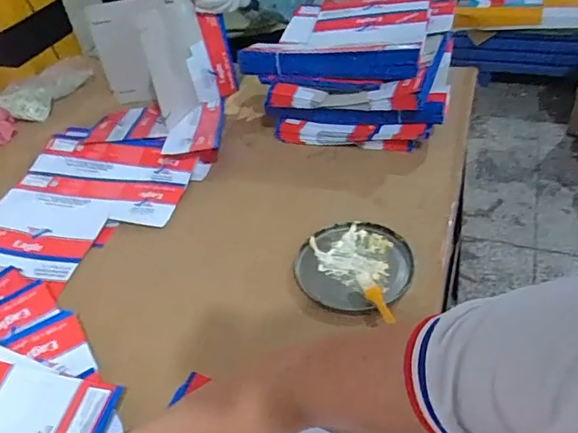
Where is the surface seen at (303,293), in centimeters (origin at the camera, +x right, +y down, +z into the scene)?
(2.0, 10.7, 68.5)

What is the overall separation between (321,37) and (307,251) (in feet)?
1.700

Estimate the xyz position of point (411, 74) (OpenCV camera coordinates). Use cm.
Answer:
(22.8, -26.6, 91.2)

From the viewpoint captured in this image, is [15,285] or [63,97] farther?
[63,97]

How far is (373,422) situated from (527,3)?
97.10 inches

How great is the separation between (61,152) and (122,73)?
27.6 cm

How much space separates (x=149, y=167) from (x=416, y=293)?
21.77 inches

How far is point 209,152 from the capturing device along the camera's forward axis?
0.927m

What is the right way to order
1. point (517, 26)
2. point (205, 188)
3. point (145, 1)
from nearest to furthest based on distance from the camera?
1. point (205, 188)
2. point (145, 1)
3. point (517, 26)

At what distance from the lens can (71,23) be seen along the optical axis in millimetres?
2436

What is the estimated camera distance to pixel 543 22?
219.2 centimetres

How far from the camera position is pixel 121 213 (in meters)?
0.861

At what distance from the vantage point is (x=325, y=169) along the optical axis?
92.4 cm

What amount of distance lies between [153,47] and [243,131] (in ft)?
0.921

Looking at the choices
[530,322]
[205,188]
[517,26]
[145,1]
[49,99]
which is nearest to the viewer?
[530,322]

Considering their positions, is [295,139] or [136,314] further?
[295,139]

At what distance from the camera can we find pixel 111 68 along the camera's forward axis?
1148mm

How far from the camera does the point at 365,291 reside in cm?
67.7

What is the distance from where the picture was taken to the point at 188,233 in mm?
825

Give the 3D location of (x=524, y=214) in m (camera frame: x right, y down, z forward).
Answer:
(0.834, -0.009, 1.774)

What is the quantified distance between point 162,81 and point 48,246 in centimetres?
48.9

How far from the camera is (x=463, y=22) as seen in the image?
91.56 inches

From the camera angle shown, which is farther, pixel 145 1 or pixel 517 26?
pixel 517 26
